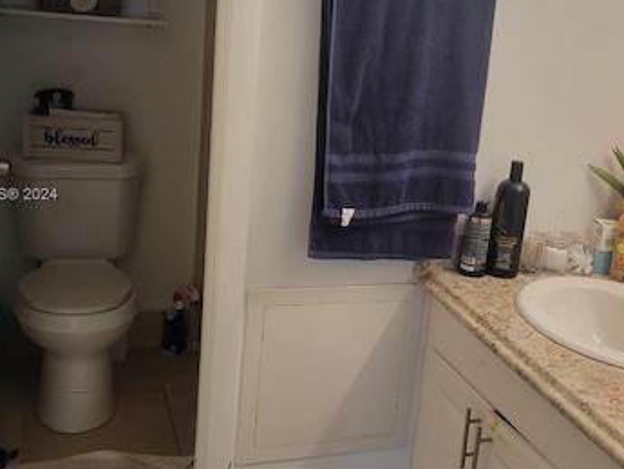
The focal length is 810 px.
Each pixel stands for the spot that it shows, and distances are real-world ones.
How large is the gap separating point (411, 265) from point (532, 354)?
0.50 m

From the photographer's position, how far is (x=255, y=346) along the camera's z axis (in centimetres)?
185

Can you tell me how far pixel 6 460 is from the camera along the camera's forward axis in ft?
8.14

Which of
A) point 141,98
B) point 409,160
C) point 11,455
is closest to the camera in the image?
point 409,160

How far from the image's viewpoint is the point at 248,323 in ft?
6.02

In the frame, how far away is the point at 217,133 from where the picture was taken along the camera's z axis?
67.3 inches

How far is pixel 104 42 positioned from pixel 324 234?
1.62m

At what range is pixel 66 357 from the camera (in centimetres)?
271

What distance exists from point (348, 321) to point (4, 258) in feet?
5.74

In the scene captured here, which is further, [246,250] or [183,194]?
[183,194]

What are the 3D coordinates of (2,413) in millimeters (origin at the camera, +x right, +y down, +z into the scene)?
(-1015, 590, 2863)

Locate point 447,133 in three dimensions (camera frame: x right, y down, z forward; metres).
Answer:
(0.30, -0.22, 1.74)

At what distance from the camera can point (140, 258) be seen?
3.31 metres

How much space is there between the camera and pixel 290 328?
186cm

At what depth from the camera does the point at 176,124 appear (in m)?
3.13

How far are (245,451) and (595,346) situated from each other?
876mm

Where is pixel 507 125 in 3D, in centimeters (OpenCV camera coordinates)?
(46, -25, 185)

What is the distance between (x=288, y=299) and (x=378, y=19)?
645 mm

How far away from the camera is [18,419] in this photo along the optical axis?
9.31ft

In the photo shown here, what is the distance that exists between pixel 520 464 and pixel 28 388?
2081mm

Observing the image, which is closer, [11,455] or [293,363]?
[293,363]

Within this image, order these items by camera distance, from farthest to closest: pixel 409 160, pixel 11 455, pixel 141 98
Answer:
pixel 141 98 → pixel 11 455 → pixel 409 160
